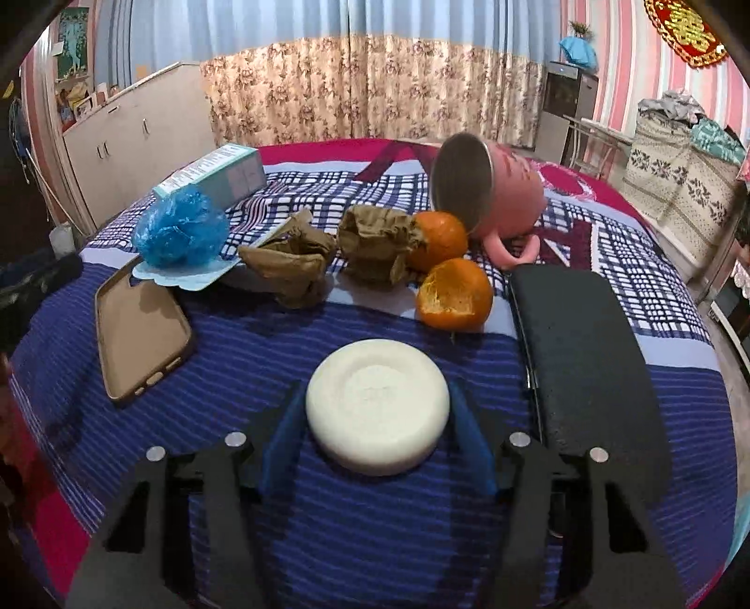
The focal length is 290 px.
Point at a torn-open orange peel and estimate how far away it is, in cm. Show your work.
Location: (454, 294)
Edge pixels: (446, 331), (464, 258)
Size in the image = √((464 - 446)² + (331 - 258)²) = 75 px
Real size ≈ 3.9 cm
Distance from the camera = focal length · real size / size in the image = 290 · 3.9 / 75 = 15.1 cm
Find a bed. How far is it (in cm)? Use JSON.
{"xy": [375, 538], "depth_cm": 8.3}
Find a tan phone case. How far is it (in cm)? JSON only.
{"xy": [138, 332], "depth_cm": 15.0}
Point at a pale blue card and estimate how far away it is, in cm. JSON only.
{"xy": [187, 277], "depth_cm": 16.5}
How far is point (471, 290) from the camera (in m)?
0.133
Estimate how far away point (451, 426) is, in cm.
11.4
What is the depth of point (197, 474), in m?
0.057
